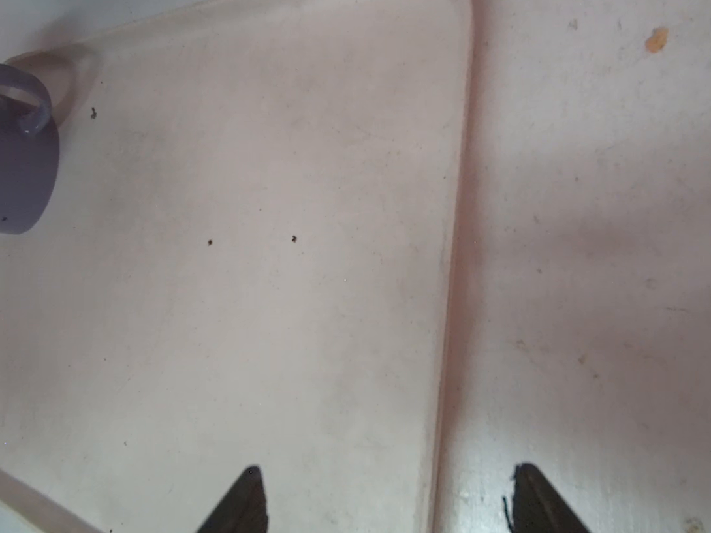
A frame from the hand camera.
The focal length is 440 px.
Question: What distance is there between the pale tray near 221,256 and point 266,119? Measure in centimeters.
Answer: 6.5 cm

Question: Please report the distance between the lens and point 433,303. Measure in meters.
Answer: 0.159 m

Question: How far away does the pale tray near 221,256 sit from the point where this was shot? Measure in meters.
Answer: 0.217 m

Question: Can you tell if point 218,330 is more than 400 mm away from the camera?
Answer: no

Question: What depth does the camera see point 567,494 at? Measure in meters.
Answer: 0.136 m

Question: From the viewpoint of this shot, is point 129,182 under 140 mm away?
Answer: no

